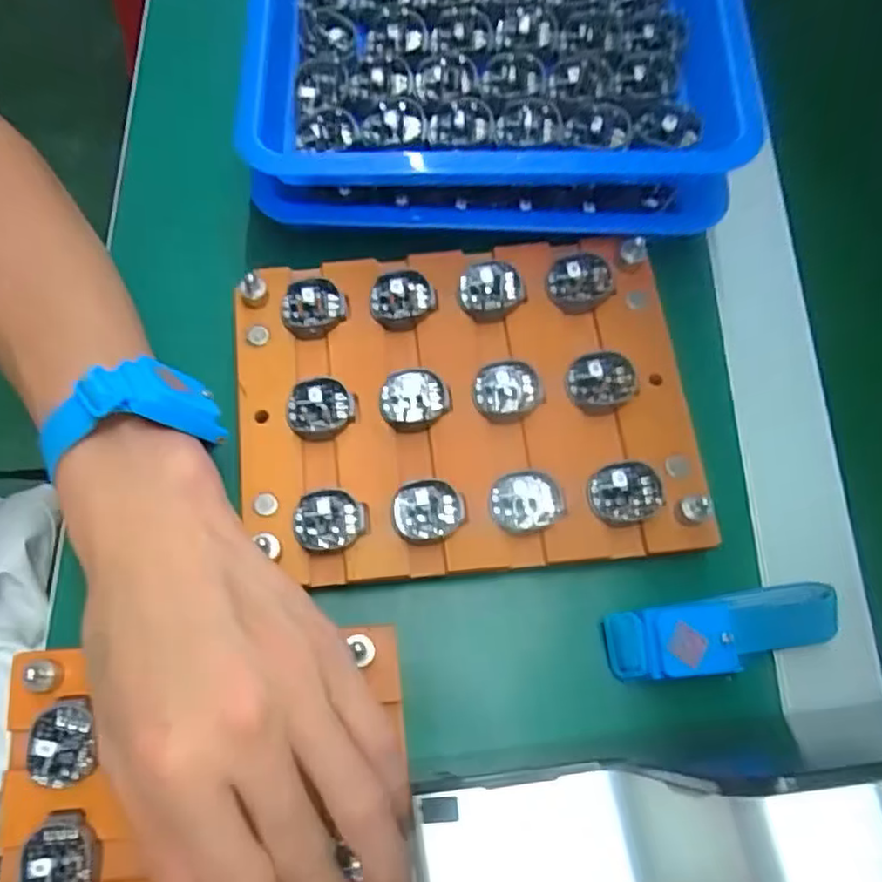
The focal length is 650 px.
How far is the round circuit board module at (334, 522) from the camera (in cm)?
25.6
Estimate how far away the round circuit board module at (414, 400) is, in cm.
27.0
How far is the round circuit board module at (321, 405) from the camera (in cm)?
27.1
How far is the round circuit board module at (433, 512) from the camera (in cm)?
25.6
